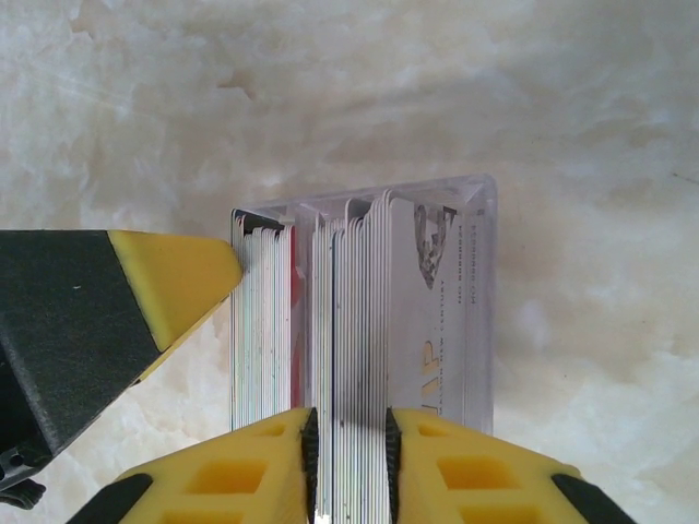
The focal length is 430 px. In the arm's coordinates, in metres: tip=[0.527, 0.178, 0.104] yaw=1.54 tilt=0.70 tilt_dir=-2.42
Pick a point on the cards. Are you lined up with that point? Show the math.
Cards: pixel (350, 329)
Where the gripper would land, going straight down: (386, 408)
Error right in the picture ≈ -0.011 m
Error up in the picture ≈ 0.020 m
Picture right, in the arm's axes = (cos(yaw), sin(yaw)) = (cos(1.54), sin(1.54)) = (0.031, 1.000)
Picture up, in the arm's axes = (-sin(yaw), cos(yaw)) = (-1.000, 0.031)
Move = error right × picture right + error up × picture up = -0.011 × (0.031, 1.000) + 0.020 × (-1.000, 0.031) = (-0.020, -0.010) m
Goal = tip + move = (0.527, 0.178) + (-0.020, -0.010) = (0.507, 0.168) m
Distance to move = √((-0.020)² + (-0.010)²) = 0.022 m
Lined up (within 0.02 m)? 0.022 ≥ 0.02, so no
